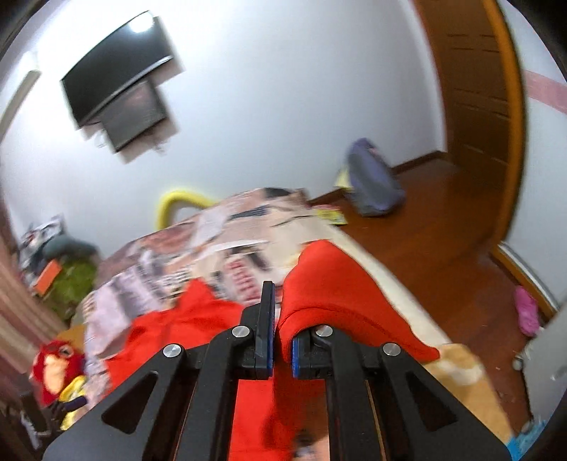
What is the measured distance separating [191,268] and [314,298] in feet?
1.660

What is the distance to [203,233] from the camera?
0.631 metres

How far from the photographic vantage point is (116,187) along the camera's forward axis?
1.123 m

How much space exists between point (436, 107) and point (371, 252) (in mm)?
1395

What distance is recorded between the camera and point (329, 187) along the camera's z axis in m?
1.471

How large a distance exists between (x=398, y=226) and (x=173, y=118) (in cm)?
142.9

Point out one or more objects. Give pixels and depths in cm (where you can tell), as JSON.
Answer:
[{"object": "TV", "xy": [113, 81]}, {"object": "purple bag", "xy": [372, 184], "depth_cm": 117.1}]

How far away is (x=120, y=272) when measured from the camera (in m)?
0.556

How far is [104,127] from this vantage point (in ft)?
2.763

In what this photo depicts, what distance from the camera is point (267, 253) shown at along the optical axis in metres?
0.496

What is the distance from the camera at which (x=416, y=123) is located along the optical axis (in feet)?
4.282

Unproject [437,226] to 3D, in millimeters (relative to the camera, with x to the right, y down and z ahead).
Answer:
(911, -49, 987)

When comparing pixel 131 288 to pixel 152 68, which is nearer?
pixel 131 288

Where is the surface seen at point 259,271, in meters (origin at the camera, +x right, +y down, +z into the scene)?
(-0.038, 0.079, 0.471)

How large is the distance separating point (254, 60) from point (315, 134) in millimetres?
605

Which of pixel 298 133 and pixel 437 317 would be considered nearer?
pixel 437 317

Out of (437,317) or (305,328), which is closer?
(305,328)

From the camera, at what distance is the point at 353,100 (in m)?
1.151
